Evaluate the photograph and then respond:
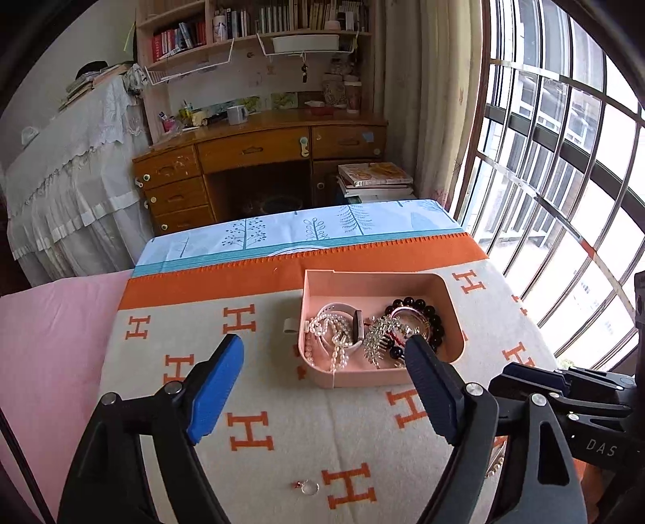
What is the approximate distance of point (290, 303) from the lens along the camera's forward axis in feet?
1.081

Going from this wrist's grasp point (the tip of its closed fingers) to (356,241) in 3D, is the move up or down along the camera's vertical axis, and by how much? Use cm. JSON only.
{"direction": "up", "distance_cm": 9.0}

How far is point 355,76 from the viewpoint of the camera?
1050 millimetres

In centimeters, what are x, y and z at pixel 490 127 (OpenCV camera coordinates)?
(64.9, -55.5, 65.6)

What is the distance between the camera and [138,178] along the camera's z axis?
2.878 ft

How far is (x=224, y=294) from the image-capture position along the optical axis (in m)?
0.341

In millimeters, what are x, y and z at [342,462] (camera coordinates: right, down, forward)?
(20, 183, 188)

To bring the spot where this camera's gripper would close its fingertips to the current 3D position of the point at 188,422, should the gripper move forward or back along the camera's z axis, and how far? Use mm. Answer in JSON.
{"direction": "back", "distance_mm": 71}

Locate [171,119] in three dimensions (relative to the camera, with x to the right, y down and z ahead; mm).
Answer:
(-854, -885, 1024)

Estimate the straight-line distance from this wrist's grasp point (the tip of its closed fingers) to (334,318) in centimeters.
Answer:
16.7

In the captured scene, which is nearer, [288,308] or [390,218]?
[288,308]

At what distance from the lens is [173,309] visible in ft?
1.057

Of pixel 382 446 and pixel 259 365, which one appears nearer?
pixel 382 446

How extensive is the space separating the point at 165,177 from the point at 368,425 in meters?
1.201

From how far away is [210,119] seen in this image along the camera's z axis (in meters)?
1.078

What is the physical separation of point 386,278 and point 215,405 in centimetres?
26.2

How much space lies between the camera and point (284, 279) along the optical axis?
36.0cm

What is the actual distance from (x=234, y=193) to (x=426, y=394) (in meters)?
1.455

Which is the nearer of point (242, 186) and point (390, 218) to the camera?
point (390, 218)

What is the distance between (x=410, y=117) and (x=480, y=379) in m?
0.926

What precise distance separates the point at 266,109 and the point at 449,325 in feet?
4.949

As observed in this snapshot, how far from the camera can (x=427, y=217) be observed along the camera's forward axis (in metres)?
0.471

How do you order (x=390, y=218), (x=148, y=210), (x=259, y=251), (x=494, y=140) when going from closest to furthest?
(x=259, y=251) < (x=390, y=218) < (x=494, y=140) < (x=148, y=210)

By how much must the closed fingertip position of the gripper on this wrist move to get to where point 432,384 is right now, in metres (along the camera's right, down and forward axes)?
(0.043, 0.008, -0.049)

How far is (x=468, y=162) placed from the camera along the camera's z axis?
2.541ft

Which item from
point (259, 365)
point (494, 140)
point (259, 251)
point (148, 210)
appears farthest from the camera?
point (148, 210)

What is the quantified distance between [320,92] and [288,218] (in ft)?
3.934
